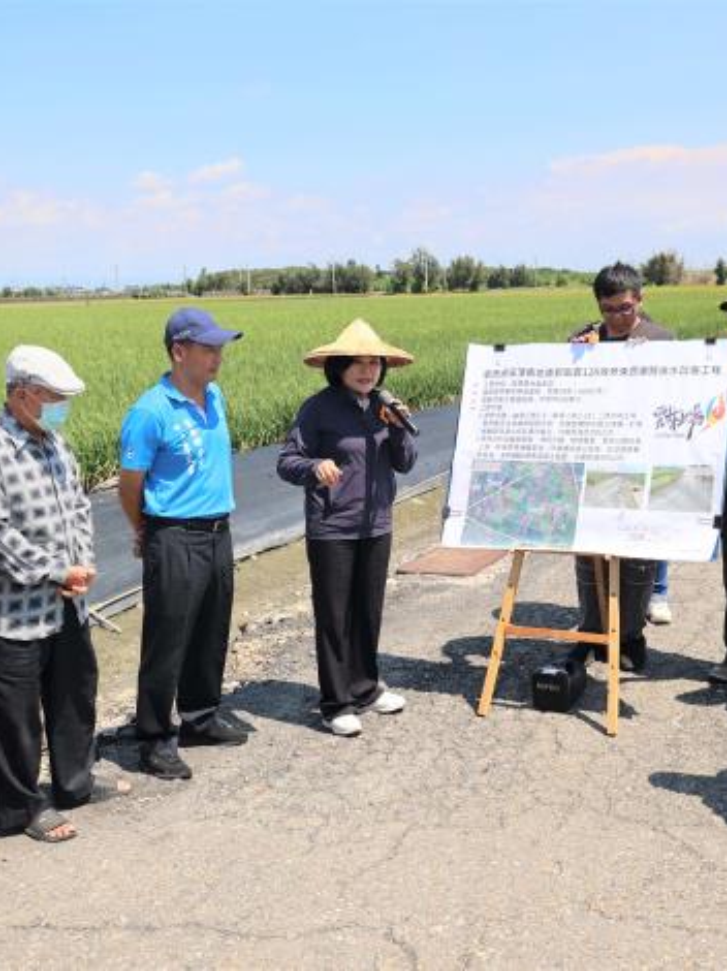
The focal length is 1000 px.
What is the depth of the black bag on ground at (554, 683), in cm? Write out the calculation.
Opposite edges: (529, 686), (585, 686)
Actual size ≈ 28.0 cm
Apparent size = 585 − 529 = 56 px
Depth = focal length × actual size / apparent size = 1000 × 28.0 / 56 = 500.0 cm
